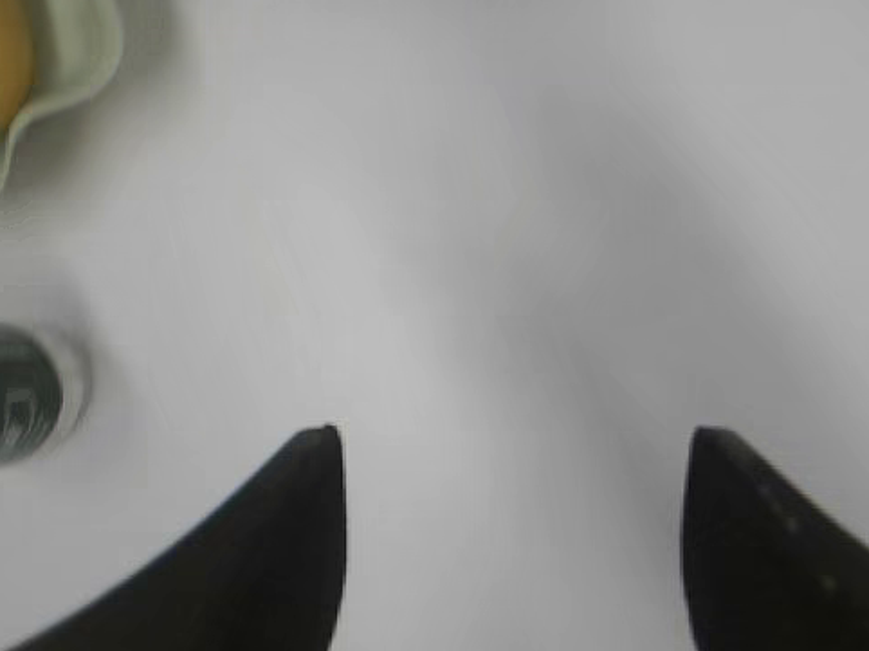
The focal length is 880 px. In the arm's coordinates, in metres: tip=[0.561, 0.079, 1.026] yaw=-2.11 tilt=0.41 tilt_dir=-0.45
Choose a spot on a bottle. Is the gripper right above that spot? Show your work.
Bottle: at (2, 390)
Spot straight below the gripper: (524, 363)
Gap right in the image ≈ -0.181 m
Gap up in the image ≈ -0.006 m
Image right, in the arm's axes = (cos(yaw), sin(yaw)) = (cos(-2.11), sin(-2.11)) = (-0.513, -0.858)
Image up, in the arm's axes = (-sin(yaw), cos(yaw)) = (0.858, -0.513)
Move = gap right × image right + gap up × image up = -0.181 × (-0.513, -0.858) + (-0.006) × (0.858, -0.513) = (0.088, 0.158) m
Goal = tip + move = (0.561, 0.079) + (0.088, 0.158) = (0.649, 0.237) m
Distance to move = √(0.088² + 0.158²) = 0.181 m
Lined up (within 0.02 m)? 0.181 ≥ 0.02, so no
